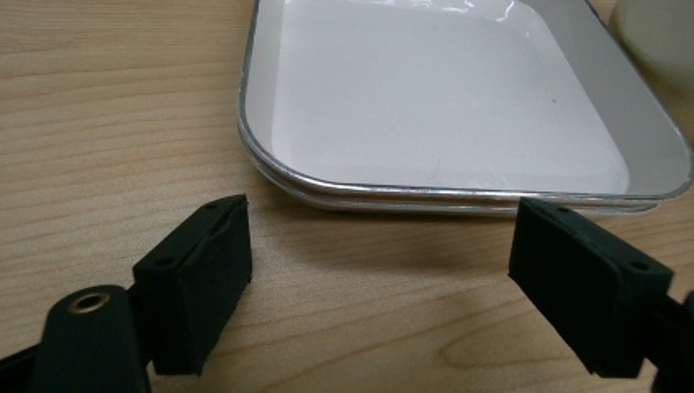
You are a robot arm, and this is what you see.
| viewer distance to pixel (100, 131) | 119mm |
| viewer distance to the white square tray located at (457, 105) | 143mm |
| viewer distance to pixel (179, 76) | 138mm |
